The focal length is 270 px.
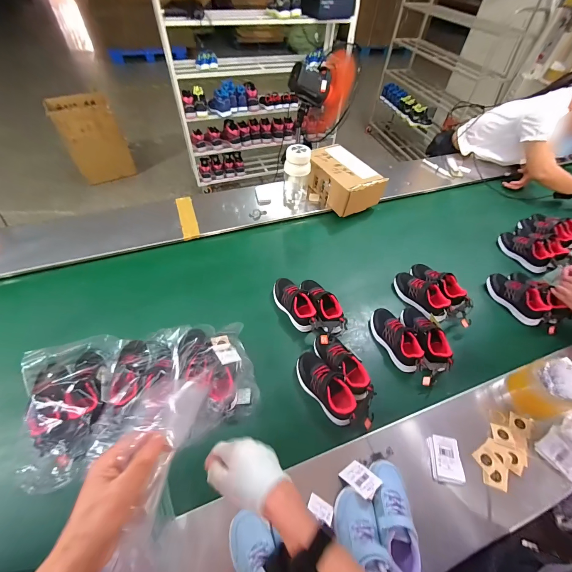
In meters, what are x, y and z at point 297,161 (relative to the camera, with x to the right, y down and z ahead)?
(0.042, -0.445, 0.977)

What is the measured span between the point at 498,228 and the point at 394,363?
796 millimetres

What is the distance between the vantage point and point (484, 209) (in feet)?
3.940

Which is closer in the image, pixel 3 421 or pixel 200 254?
pixel 3 421

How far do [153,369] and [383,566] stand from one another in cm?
57.1

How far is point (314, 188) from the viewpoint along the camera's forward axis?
112.0 cm

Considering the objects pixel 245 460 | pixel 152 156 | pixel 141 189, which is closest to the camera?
pixel 245 460

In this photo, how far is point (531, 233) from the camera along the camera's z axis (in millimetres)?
1005

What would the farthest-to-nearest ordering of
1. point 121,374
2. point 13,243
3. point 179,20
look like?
1. point 179,20
2. point 13,243
3. point 121,374

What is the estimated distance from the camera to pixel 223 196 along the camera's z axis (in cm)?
107.7

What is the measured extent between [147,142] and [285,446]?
104.82 inches

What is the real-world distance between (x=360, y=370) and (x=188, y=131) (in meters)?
1.717

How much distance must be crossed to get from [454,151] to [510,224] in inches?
18.77

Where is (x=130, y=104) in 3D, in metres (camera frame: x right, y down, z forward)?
(-1.191, -1.392, 2.104)

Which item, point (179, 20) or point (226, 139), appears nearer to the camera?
point (179, 20)

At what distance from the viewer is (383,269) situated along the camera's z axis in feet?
3.163

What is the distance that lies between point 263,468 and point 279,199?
3.268ft

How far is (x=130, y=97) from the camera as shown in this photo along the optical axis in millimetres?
2078

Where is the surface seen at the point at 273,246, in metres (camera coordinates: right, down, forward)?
(-0.046, -0.143, 0.996)

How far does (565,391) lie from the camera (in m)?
0.576

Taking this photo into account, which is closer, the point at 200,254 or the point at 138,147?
the point at 200,254

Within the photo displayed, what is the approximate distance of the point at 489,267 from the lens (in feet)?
3.171

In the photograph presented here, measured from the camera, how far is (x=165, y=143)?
2470 mm
